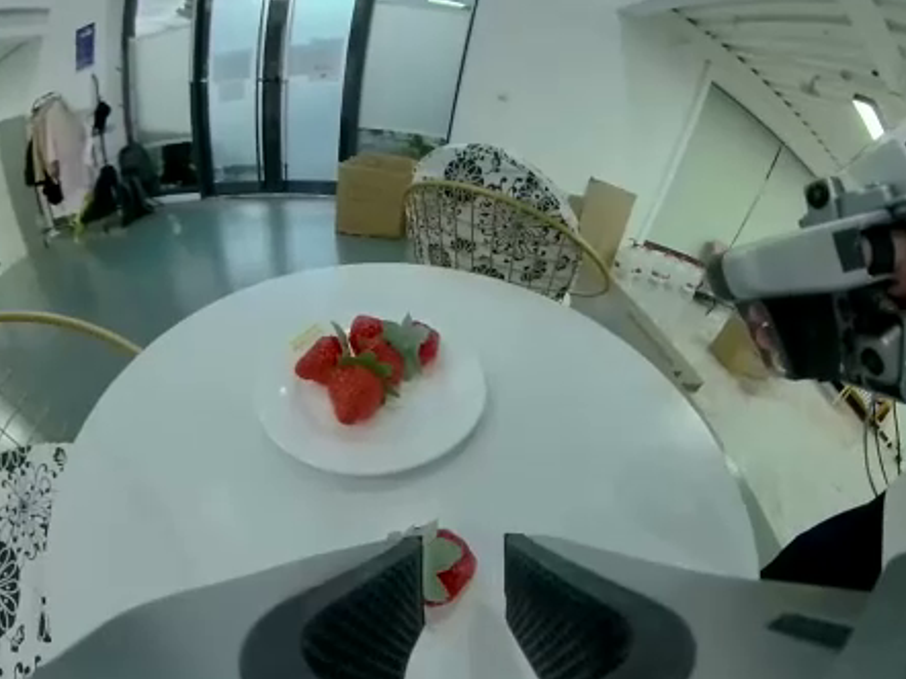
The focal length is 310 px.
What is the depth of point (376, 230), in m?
2.115
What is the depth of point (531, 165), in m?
0.425
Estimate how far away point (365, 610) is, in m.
0.072
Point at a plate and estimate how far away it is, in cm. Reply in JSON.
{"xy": [419, 446], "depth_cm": 17.3}
